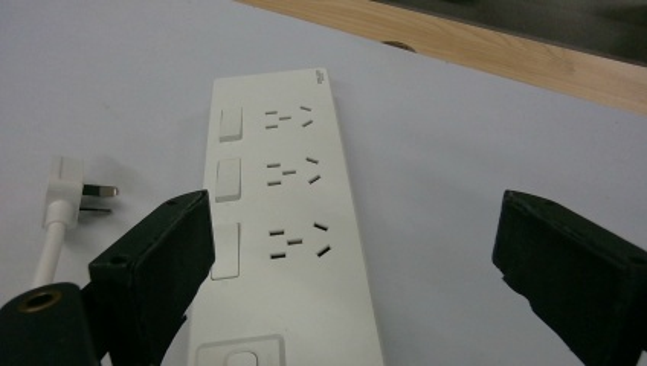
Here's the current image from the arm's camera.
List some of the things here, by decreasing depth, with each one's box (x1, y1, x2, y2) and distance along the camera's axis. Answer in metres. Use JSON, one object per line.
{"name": "white power plug", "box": [32, 157, 117, 288], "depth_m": 0.181}
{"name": "white power strip", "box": [189, 69, 383, 366], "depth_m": 0.158}

